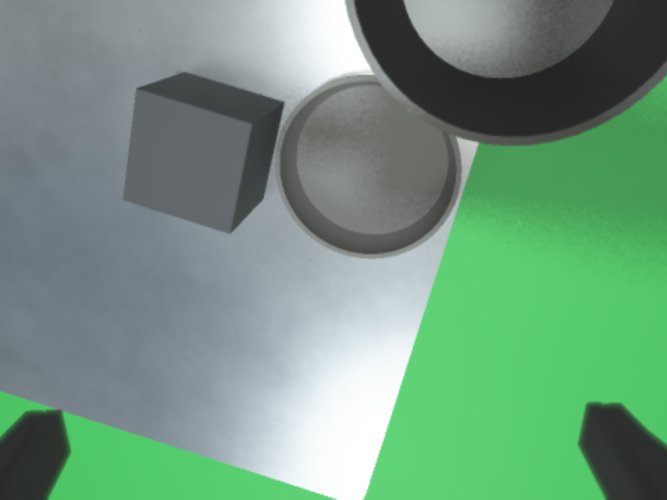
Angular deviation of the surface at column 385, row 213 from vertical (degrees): 90 degrees
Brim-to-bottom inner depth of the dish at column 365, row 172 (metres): 0.016m
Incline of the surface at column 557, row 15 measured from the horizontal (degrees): 0 degrees
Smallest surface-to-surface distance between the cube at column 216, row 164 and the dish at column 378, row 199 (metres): 0.005m
